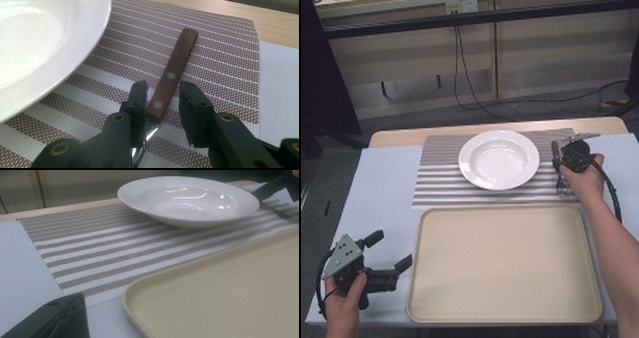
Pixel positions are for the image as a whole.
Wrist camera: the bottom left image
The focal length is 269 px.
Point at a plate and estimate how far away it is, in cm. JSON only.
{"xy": [187, 196], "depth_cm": 47.3}
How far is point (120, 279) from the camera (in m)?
0.273
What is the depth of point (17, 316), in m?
0.220
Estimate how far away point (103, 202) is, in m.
0.452
